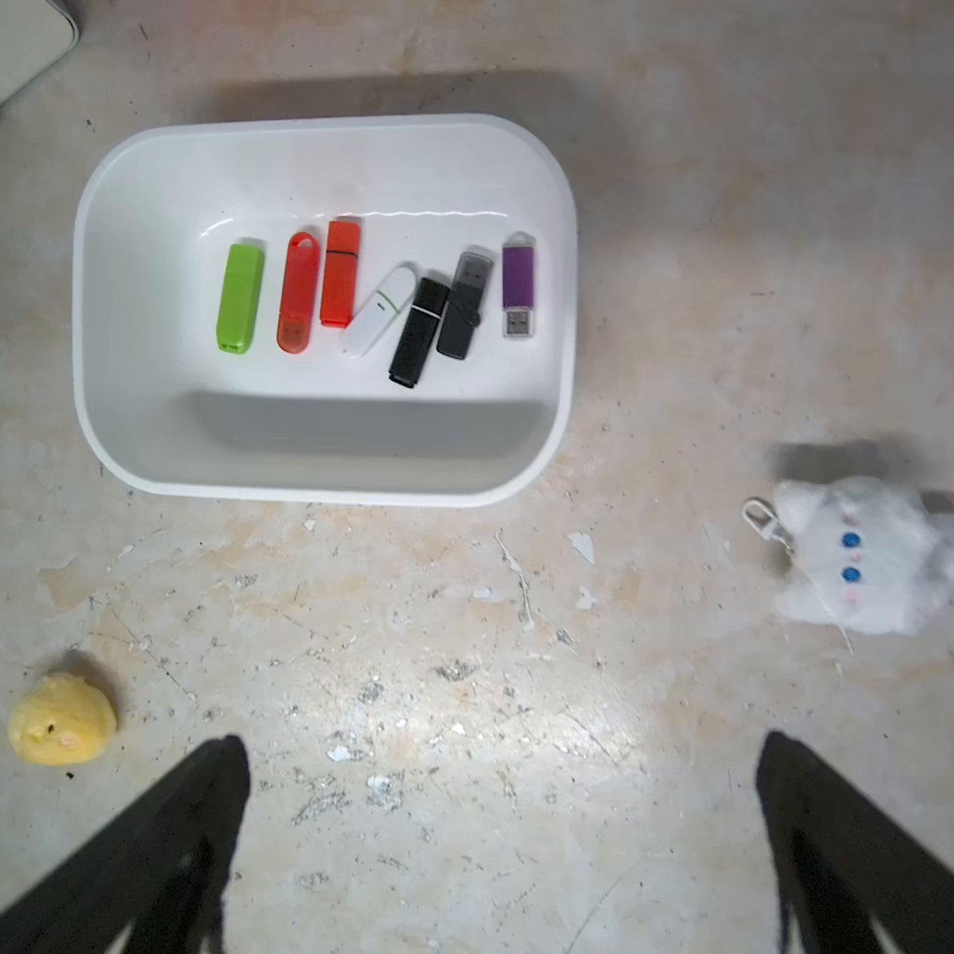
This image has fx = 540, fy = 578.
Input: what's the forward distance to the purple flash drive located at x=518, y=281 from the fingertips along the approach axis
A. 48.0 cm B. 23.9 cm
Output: B
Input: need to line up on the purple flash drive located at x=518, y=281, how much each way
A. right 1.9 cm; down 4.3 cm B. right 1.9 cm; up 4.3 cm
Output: B
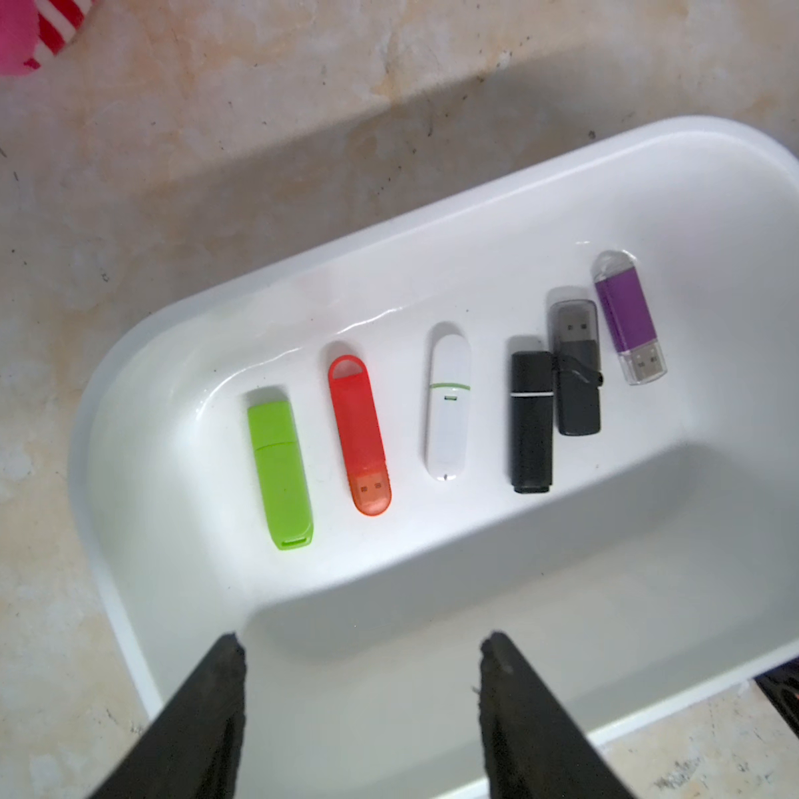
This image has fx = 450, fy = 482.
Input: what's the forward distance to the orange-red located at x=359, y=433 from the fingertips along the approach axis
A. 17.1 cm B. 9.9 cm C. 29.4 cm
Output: B
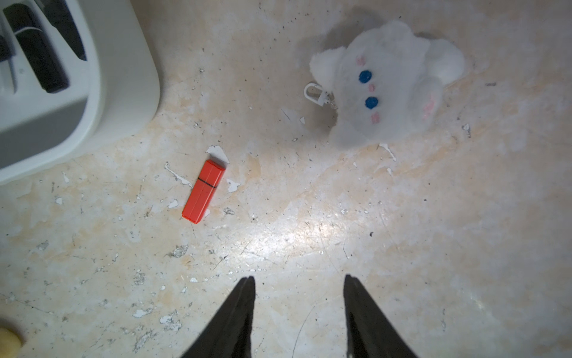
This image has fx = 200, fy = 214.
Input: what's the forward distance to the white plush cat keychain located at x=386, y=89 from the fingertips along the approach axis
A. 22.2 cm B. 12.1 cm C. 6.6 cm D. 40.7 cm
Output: C
